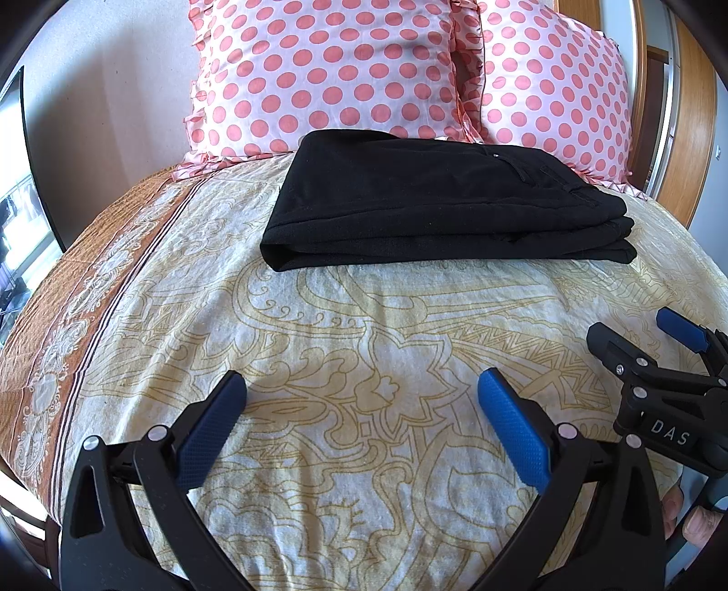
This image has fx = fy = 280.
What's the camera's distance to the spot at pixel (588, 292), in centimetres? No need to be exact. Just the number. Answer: 16
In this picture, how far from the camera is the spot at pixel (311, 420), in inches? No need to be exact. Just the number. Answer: 4
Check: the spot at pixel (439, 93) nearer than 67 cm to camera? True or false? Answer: true
